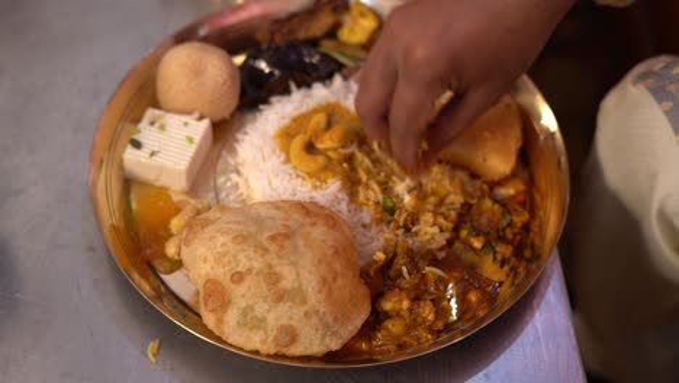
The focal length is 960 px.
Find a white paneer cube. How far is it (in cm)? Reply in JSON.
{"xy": [167, 150], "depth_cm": 59.0}
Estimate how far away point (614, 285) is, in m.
0.652
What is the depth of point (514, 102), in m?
0.626
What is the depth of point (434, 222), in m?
0.581
